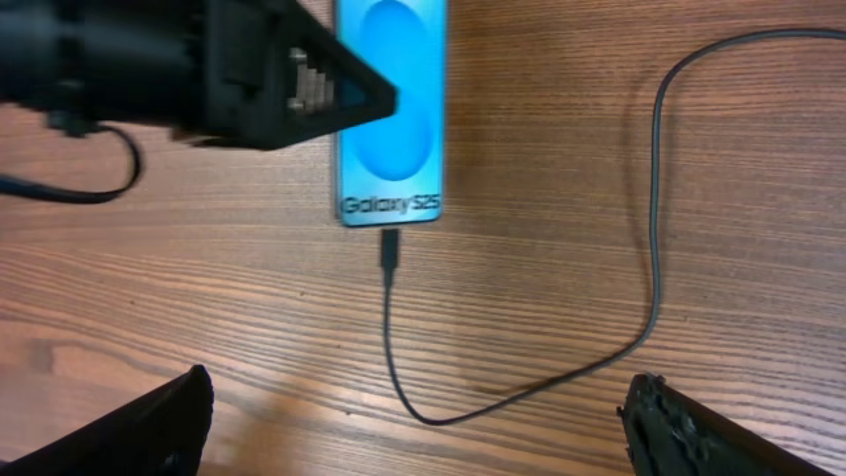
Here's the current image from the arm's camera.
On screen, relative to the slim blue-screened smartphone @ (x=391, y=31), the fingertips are lower.
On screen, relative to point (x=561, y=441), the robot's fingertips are higher.
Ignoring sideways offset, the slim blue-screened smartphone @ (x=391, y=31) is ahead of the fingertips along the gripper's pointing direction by 18 cm.
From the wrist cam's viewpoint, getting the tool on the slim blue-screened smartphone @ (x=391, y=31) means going up.
